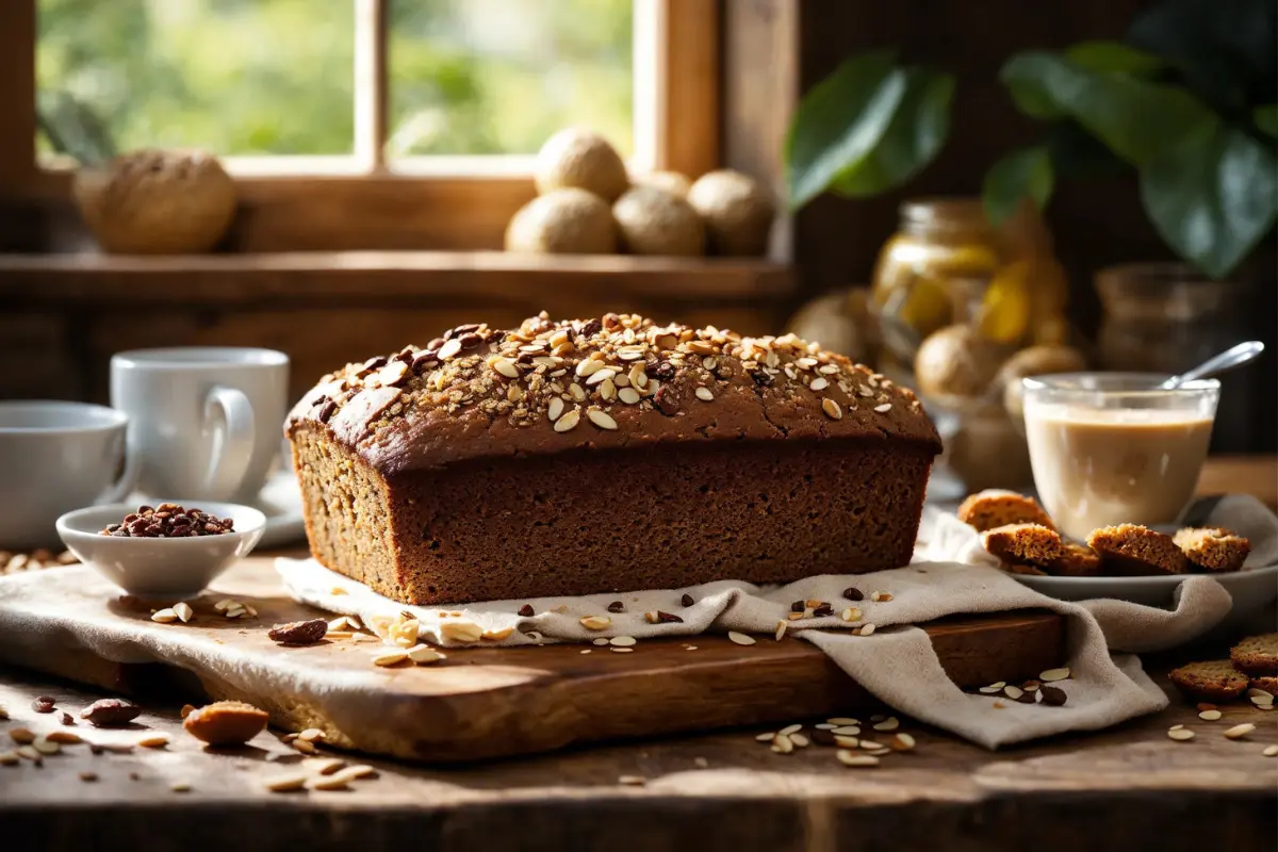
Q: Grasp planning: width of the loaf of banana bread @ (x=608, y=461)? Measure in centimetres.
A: Close to 11.1 centimetres.
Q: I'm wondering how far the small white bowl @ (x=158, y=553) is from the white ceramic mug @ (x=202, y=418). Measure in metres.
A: approx 0.162 metres
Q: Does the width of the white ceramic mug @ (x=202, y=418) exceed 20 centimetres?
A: no
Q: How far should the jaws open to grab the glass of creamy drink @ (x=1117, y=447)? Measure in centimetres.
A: 8.0 centimetres
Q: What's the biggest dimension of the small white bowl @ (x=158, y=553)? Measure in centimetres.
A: About 7.4 centimetres, I think.
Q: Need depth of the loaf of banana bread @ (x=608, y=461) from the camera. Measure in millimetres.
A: The depth is 990 millimetres.
